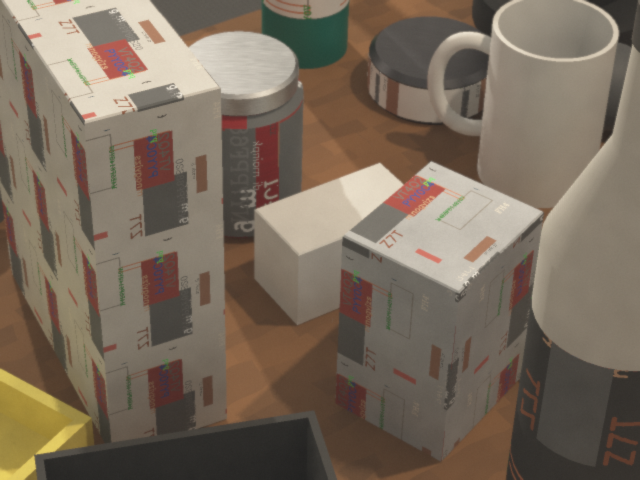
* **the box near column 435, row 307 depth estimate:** 76.0 centimeters
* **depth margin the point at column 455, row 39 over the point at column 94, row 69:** 24.9 centimeters
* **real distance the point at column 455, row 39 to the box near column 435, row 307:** 25.4 centimeters
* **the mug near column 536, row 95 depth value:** 93.2 centimeters
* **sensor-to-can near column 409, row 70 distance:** 103.2 centimeters
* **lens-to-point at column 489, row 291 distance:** 77.6 centimeters
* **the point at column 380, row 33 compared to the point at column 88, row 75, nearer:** the point at column 88, row 75
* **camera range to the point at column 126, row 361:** 77.8 centimeters
